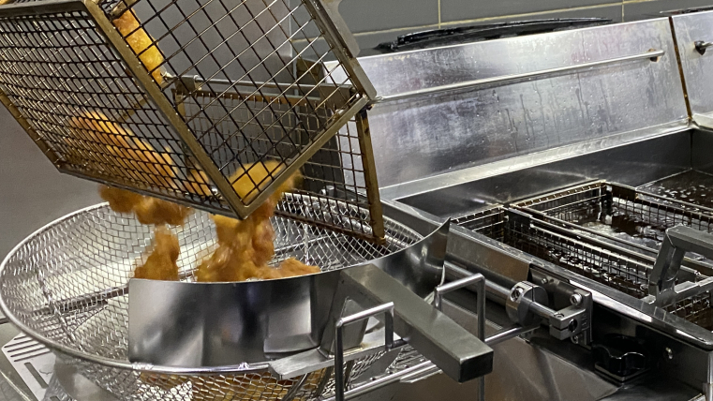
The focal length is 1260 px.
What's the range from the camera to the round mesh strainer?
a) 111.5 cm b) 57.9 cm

a

